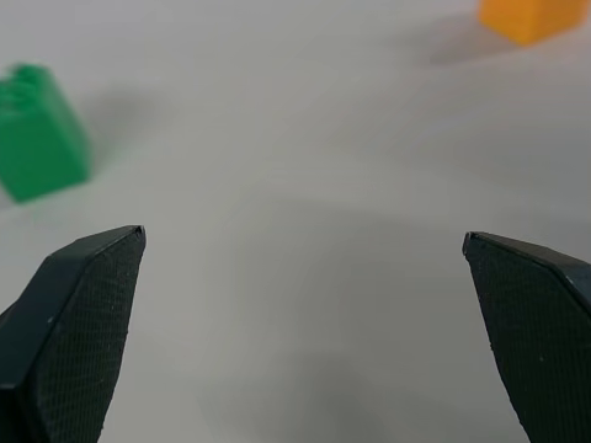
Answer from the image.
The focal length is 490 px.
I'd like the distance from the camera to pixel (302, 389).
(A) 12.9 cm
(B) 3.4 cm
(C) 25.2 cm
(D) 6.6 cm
A
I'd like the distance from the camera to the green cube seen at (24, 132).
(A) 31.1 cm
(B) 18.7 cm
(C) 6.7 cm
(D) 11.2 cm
B
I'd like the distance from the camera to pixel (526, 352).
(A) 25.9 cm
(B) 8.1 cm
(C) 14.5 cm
B
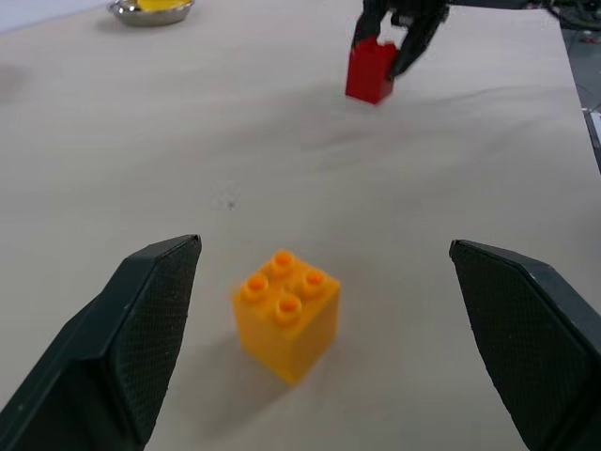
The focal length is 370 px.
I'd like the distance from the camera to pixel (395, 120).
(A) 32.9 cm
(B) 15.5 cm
A
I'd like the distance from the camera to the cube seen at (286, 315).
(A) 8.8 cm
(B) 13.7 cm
B
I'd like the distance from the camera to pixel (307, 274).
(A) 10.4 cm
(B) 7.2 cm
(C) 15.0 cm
C
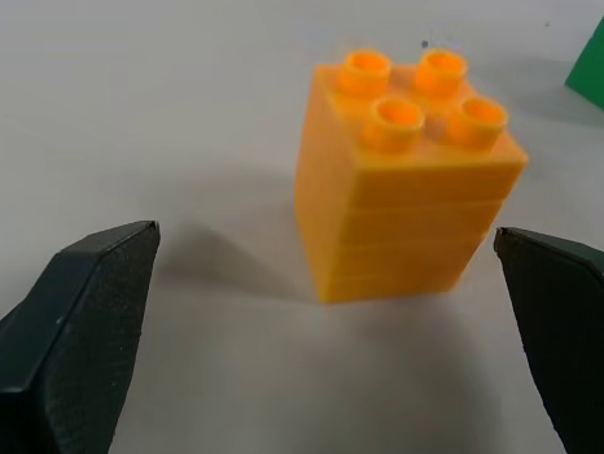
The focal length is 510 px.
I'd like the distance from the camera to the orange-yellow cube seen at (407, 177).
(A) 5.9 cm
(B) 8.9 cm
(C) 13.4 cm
B
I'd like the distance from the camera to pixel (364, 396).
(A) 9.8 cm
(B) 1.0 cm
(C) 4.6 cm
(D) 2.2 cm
A
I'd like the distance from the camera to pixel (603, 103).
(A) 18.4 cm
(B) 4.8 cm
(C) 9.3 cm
A
